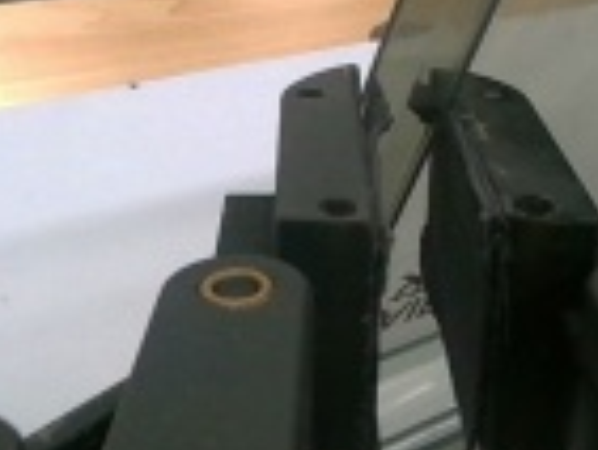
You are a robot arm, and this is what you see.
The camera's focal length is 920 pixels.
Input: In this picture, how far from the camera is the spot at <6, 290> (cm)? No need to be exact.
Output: About 23 cm
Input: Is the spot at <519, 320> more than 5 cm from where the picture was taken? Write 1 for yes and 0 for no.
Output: 1
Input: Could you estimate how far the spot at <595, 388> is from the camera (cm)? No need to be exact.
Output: About 7 cm
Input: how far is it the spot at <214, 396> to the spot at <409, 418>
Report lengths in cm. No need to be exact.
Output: About 10 cm
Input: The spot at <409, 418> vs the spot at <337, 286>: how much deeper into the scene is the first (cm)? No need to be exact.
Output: About 7 cm
